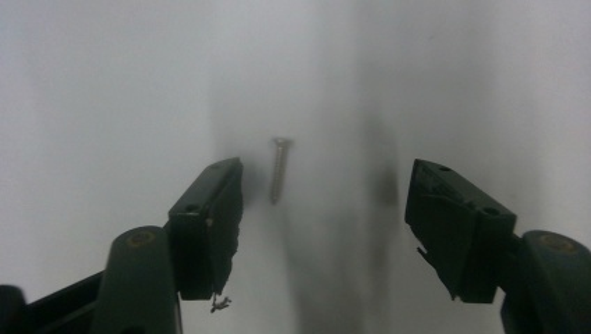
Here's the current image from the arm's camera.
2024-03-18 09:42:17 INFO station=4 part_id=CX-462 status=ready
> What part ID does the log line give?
CX-462
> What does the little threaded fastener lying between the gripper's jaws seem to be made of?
It seems to be made of metal.
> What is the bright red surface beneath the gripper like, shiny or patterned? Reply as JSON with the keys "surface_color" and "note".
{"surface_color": "light grey", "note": "The surface is not bright red; it is a plain pale grey with soft shadows and faint reflections."}
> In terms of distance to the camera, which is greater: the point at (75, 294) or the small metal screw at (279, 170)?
the small metal screw at (279, 170)
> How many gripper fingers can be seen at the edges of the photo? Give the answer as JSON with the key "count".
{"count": 2}
